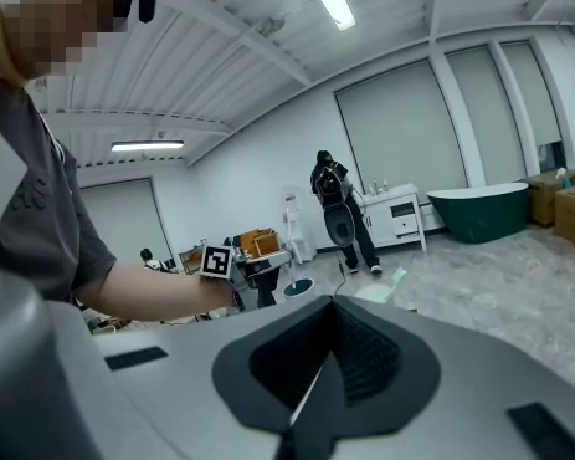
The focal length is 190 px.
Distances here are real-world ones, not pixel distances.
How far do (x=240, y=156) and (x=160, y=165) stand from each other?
7.034 ft

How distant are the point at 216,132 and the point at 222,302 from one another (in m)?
3.630

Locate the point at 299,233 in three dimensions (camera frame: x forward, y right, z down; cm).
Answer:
(306.9, 19.8, 5.3)

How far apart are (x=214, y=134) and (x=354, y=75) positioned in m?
3.018

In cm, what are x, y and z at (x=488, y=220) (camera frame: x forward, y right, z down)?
(127.2, 208.7, -2.5)

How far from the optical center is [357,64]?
1.849 m

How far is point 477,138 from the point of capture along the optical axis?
1499 mm

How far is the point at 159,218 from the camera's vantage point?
4.217m

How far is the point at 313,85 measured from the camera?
231.2cm

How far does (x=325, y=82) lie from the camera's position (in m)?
2.383

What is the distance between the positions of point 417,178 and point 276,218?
257.4 centimetres

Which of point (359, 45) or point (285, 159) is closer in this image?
point (359, 45)

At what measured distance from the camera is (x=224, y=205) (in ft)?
14.366

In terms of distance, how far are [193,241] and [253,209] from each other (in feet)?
6.568

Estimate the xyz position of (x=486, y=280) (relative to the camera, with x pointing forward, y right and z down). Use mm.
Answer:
(985, 1560, 485)

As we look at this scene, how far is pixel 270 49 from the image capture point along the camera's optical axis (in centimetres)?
153.5

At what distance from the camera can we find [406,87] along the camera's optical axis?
1.844m

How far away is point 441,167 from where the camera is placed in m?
1.944

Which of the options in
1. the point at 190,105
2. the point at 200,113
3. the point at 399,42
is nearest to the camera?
the point at 399,42

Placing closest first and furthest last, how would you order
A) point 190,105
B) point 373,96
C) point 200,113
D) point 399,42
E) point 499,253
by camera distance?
point 499,253, point 399,42, point 373,96, point 190,105, point 200,113

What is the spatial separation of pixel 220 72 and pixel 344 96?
6.036 ft

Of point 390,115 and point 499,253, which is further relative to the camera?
point 390,115
